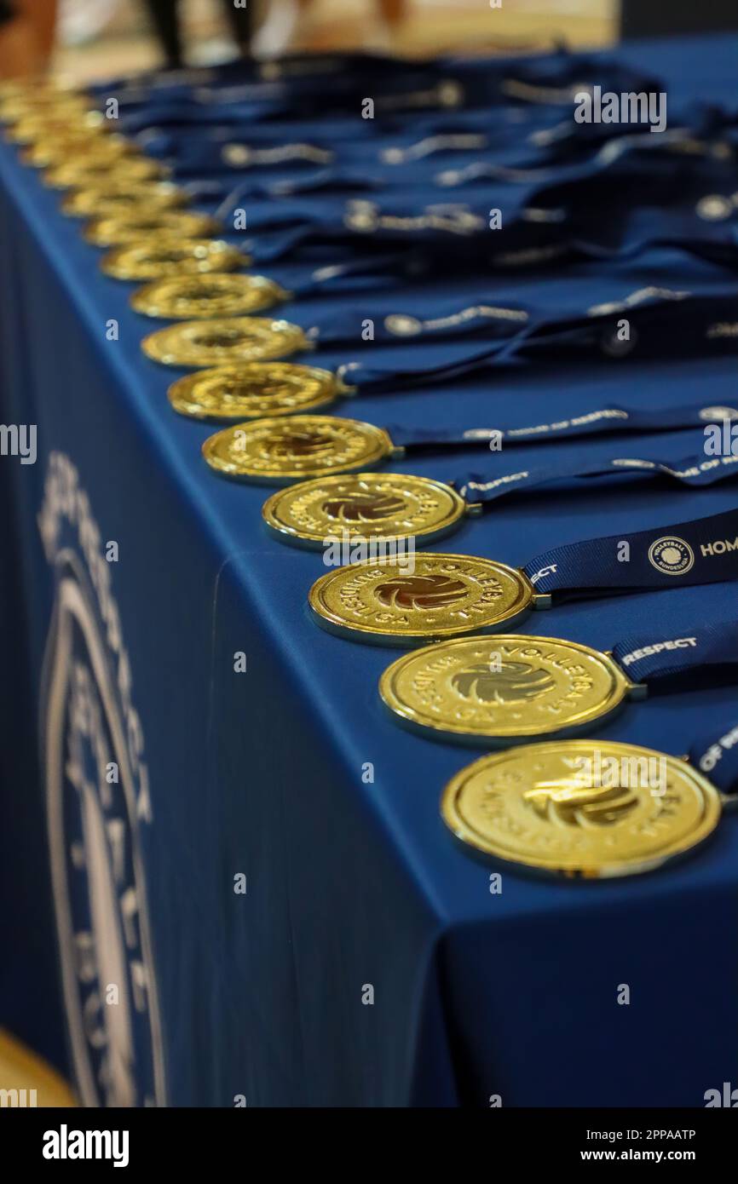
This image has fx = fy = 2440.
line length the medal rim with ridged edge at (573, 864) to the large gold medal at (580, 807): 27 millimeters
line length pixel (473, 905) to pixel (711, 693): 124 millimeters
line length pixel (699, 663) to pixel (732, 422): 244 millimeters
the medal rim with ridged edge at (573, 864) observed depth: 581 millimeters
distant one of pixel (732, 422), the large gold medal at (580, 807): pixel (732, 422)
